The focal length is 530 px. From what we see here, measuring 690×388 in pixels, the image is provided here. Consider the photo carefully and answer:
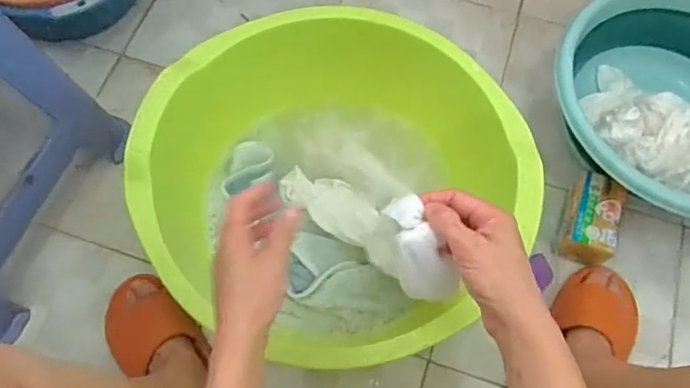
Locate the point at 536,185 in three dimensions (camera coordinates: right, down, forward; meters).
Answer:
(0.208, -0.009, 0.588)

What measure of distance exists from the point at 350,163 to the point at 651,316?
0.459 meters

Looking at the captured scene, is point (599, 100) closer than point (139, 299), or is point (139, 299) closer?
point (139, 299)

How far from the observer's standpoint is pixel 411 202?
1.429 ft

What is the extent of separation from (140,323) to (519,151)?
50.5 cm

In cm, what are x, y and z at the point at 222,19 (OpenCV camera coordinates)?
(-20.0, -28.5, 87.3)

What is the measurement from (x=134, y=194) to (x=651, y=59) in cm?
77.3

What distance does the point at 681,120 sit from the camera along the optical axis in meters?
0.711

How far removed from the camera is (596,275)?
2.334ft

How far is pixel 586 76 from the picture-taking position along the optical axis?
2.831 ft

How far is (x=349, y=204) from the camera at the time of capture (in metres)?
0.702

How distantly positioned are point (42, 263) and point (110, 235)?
0.094m

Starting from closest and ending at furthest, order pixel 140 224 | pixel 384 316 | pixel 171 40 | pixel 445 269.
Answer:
pixel 445 269 → pixel 140 224 → pixel 384 316 → pixel 171 40

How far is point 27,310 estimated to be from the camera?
70.3 cm

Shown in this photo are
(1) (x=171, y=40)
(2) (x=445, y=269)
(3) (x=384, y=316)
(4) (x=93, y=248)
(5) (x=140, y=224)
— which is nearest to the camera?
(2) (x=445, y=269)

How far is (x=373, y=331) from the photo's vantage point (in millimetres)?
661

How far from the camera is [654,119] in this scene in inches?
28.82

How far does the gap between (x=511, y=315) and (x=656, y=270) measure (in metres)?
0.491

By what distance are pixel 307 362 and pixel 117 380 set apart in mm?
203

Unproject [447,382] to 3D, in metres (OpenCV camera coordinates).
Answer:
(0.131, 0.244, 0.689)

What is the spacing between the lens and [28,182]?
0.648 m

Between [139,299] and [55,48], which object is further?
[55,48]

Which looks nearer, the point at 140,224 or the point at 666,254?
the point at 140,224
